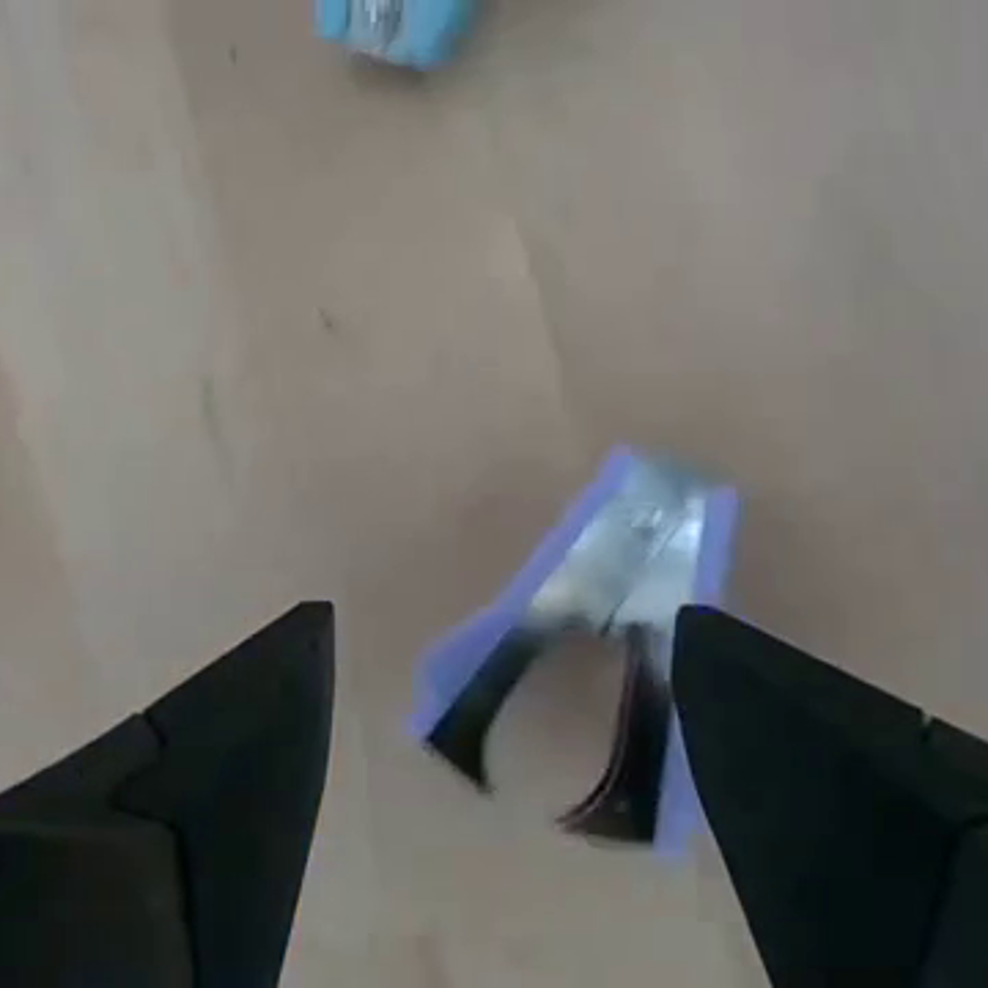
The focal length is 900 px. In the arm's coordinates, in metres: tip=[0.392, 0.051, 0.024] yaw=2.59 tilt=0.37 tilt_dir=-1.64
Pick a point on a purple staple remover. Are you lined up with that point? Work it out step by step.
Purple staple remover: pixel (632, 561)
Going straight down, the gripper lands at: (525, 618)
Error right in the image ≈ 0.015 m
Error up in the image ≈ 0.008 m
Image right, in the arm's axes = (cos(yaw), sin(yaw)) = (cos(2.59), sin(2.59)) = (-0.852, 0.524)
Image up, in the arm's axes = (-sin(yaw), cos(yaw)) = (-0.524, -0.852)
Move = error right × image right + error up × image up = 0.015 × (-0.852, 0.524) + 0.008 × (-0.524, -0.852) = (-0.017, 0.001) m
Target = tip + move = (0.392, 0.051) + (-0.017, 0.001) = (0.375, 0.052) m
Distance to move = √((-0.017)² + 0.001²) = 0.017 m
Lined up (within 0.02 m)? 0.017 < 0.02, so yes
